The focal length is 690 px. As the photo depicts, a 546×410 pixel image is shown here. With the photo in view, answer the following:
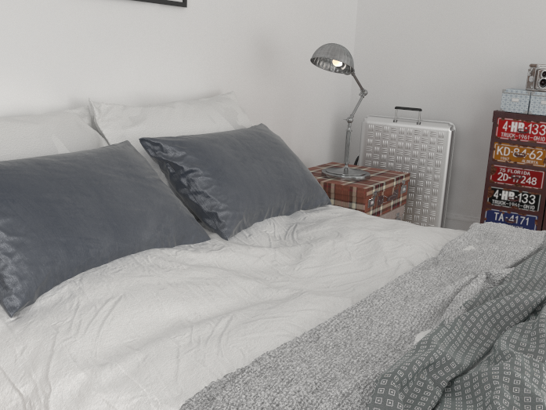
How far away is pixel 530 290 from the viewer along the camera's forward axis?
2.05m

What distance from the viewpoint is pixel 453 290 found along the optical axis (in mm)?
1949

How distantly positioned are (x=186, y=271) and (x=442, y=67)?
9.92 feet

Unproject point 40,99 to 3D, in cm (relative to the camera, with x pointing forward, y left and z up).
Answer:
(258, 83, 38)

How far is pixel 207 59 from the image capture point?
3399 millimetres

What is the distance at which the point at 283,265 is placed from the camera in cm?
230

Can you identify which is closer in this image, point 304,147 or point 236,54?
point 236,54

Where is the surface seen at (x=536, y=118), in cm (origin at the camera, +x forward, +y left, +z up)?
(399, -153, 50)

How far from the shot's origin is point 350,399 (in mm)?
1306

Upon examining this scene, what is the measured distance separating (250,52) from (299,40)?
54cm

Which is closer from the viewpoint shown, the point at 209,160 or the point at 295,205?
the point at 209,160

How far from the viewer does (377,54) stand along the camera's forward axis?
4724 mm

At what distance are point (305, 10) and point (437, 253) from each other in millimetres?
2198

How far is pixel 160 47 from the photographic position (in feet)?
10.2

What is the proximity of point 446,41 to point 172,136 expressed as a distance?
2421 mm

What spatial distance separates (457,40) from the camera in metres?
4.43

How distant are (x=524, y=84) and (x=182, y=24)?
223 cm

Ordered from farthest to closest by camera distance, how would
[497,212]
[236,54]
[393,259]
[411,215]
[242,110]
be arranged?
[411,215]
[497,212]
[236,54]
[242,110]
[393,259]

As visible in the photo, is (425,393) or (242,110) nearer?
(425,393)

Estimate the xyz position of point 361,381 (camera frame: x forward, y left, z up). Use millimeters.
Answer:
(1369, -177, -354)

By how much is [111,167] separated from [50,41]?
0.67 meters

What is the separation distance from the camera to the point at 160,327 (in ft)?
5.75

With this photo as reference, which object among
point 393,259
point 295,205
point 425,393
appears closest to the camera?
point 425,393
